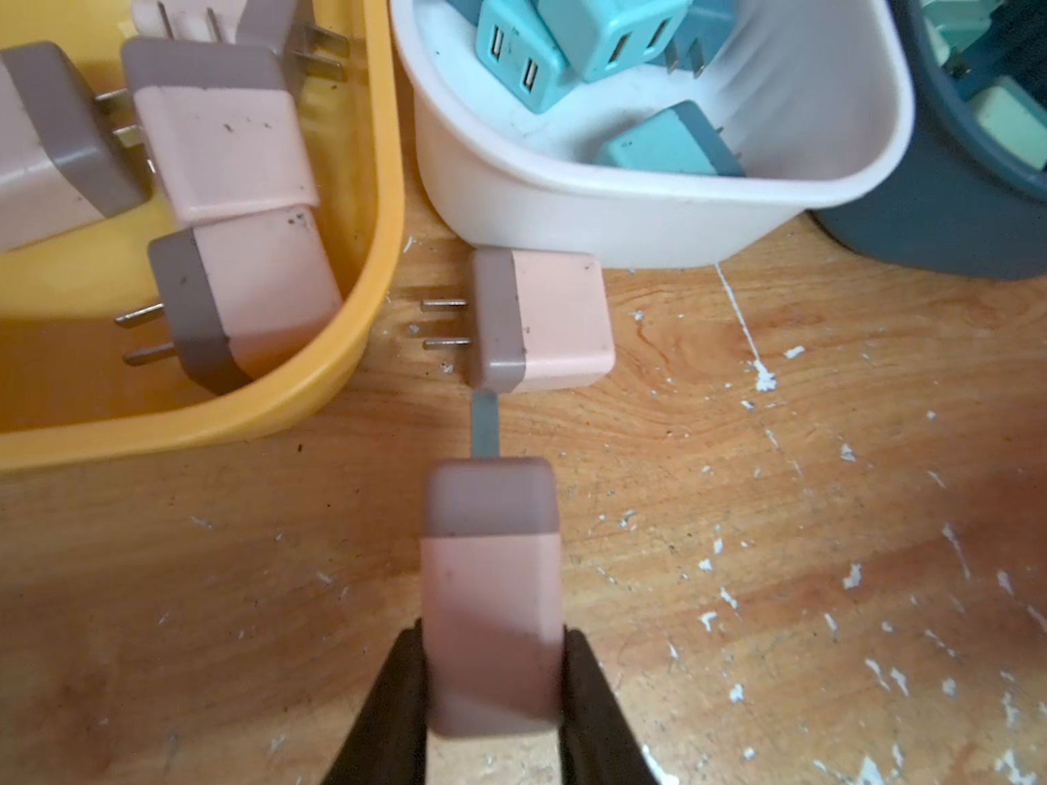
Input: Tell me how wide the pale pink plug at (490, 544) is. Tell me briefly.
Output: 2.5cm wide.
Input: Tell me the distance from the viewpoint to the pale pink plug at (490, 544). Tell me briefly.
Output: Approximately 8.1cm.
